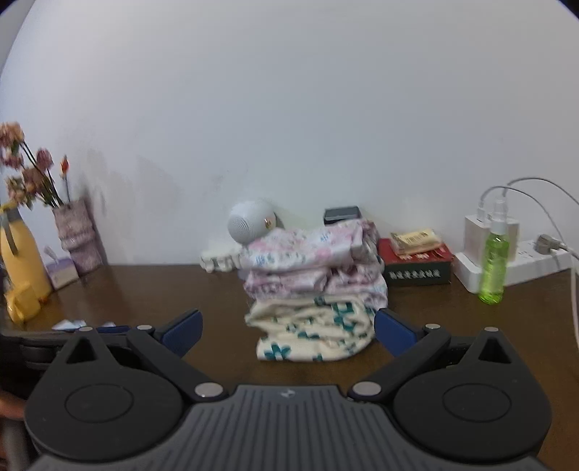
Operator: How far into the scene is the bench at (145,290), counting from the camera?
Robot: 502 mm
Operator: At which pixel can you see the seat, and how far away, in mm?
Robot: I can't find the seat in this picture.
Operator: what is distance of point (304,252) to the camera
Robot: 259 mm
